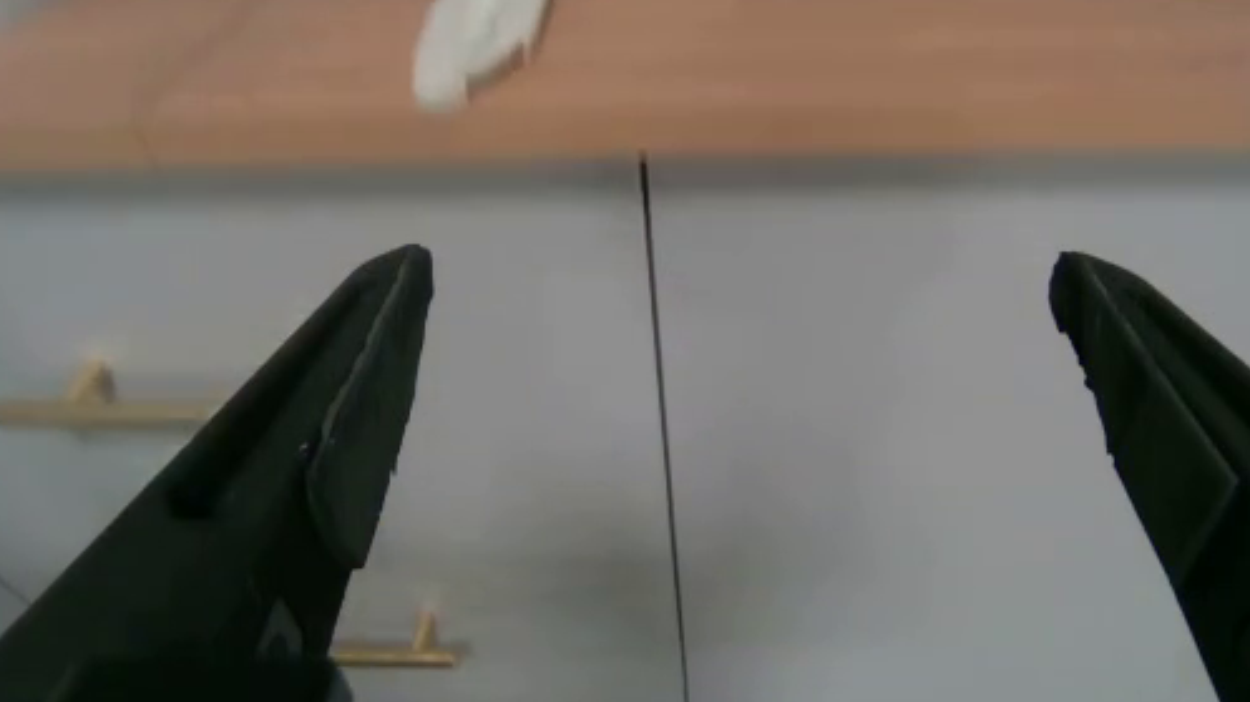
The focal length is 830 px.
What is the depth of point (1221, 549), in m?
0.088
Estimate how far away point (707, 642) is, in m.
0.528
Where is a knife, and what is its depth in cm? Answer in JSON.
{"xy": [486, 13], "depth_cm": 25.1}
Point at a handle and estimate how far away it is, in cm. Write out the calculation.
Location: (84, 411)
Opposite edges: (100, 363), (102, 428)
Apparent span = √((102 − 100)² + (428 − 363)²) = 65 px
Physical span ≈ 2.7 cm
Depth = focal length × physical span / apparent span = 830 × 2.7 / 65 = 34.5 cm
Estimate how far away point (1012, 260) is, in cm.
28.9
